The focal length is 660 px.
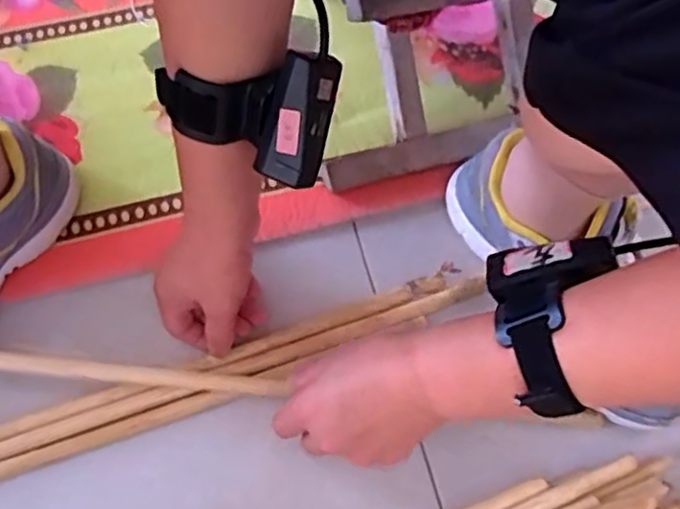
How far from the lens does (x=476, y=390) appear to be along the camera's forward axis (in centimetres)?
35.7

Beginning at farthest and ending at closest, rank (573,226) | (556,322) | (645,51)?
(573,226), (556,322), (645,51)

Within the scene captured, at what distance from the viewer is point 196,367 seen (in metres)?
0.489

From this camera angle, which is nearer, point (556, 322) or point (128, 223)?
point (556, 322)

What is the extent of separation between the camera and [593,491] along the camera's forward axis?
1.514ft

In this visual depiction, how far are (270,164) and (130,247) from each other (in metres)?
0.224

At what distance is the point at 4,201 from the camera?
461 millimetres

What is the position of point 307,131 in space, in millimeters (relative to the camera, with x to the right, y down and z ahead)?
(-19, -67, 369)

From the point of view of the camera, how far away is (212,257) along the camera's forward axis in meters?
0.424

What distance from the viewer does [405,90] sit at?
580mm

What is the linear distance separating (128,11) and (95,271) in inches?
10.76

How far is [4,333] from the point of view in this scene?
1.921ft

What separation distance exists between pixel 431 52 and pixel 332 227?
21.0cm

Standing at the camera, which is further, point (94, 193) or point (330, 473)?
point (94, 193)

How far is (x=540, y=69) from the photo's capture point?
0.867 ft

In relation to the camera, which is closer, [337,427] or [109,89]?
[337,427]

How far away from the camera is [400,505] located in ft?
1.522

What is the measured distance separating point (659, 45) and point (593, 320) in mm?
159

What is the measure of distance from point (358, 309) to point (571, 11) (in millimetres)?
327

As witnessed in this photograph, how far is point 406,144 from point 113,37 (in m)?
0.306

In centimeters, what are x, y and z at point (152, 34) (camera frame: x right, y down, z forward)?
(-18.1, -21.0, 64.6)

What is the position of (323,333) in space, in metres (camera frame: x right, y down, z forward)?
(-0.013, 0.062, 0.511)

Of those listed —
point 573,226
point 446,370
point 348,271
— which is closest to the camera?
point 446,370
